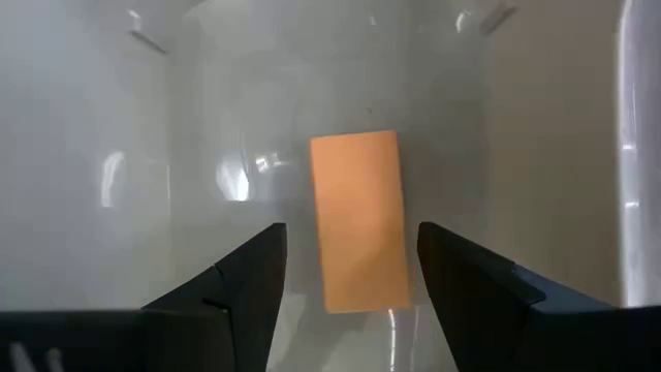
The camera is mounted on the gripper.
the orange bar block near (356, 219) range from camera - 11.5 centimetres
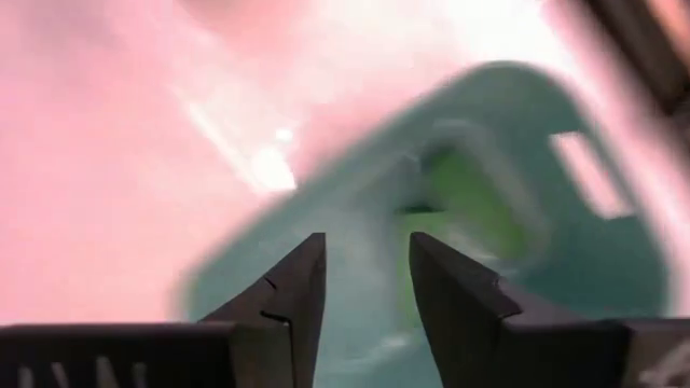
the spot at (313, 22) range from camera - 21.7 centimetres
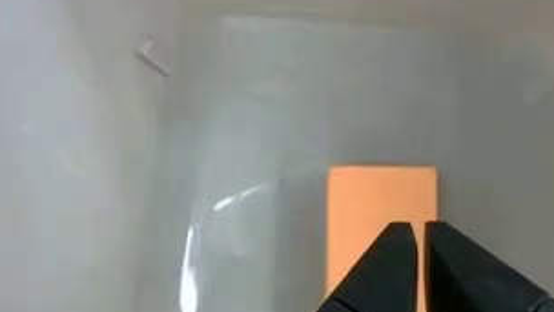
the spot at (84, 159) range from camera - 16.6 centimetres
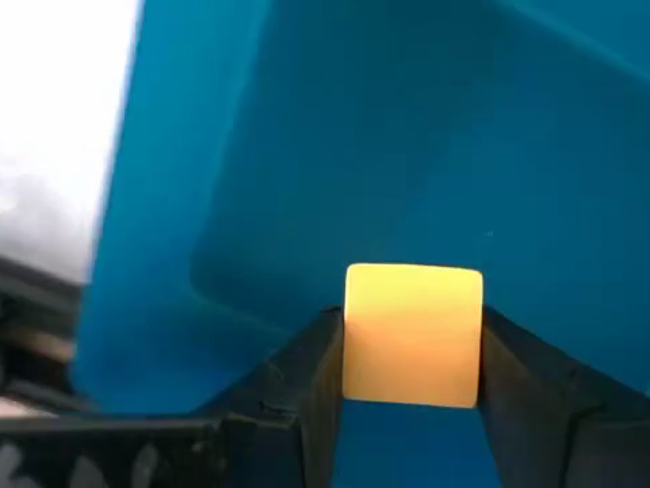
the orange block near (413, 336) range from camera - 9.3 centimetres
